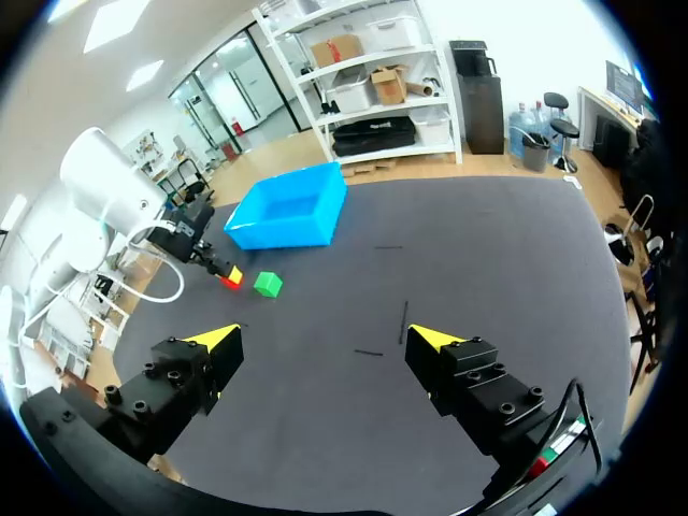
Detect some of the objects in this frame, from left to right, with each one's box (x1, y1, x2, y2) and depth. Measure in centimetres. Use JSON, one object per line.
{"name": "black office chair", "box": [177, 158, 214, 203], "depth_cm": 326.6}
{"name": "blue plastic bin", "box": [224, 162, 347, 249], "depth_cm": 50.8}
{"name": "green cube", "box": [254, 271, 283, 298], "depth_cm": 35.1}
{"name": "white storage shelf", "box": [317, 94, 447, 127], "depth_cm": 126.4}
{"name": "black bag", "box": [332, 116, 416, 157], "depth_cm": 174.4}
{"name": "cardboard box", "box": [371, 66, 407, 105], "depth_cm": 120.2}

